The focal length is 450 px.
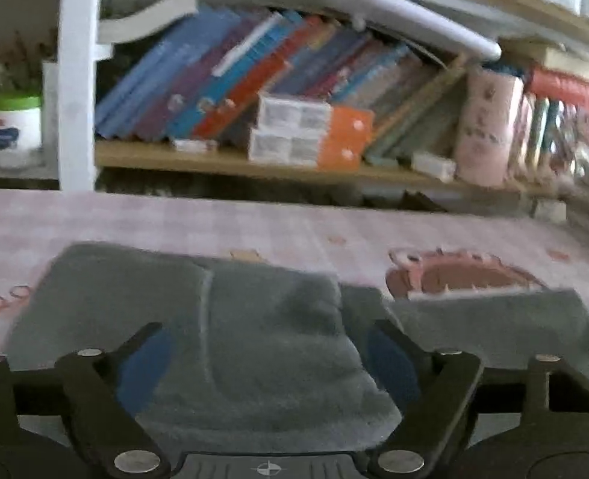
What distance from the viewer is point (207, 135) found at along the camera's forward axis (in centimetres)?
58.6

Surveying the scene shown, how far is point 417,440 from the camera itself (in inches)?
2.63

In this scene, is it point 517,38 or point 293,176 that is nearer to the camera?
point 293,176

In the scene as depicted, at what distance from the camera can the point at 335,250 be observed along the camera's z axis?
454mm

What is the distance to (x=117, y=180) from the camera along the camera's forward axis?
0.56 metres

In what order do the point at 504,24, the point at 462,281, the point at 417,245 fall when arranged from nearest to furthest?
1. the point at 462,281
2. the point at 417,245
3. the point at 504,24

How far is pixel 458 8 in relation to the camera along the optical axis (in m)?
0.62

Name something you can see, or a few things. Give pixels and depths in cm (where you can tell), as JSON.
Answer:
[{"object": "grey knitted garment", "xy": [270, 305]}, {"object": "crowded bookshelf", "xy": [330, 161], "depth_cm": 58.3}]

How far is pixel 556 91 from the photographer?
69.1 centimetres

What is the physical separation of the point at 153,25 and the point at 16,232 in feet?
0.95

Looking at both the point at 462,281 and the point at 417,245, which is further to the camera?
the point at 417,245

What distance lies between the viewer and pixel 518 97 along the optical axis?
0.58 meters

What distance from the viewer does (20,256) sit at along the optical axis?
34.8cm

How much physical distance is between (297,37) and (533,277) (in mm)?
425

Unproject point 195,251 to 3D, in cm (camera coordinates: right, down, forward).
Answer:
(-9.2, 1.1, 41.2)

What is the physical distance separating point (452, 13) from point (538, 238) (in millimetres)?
404

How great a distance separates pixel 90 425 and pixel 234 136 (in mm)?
555

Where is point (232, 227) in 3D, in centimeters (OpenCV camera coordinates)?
(-6.6, -1.3, 47.3)
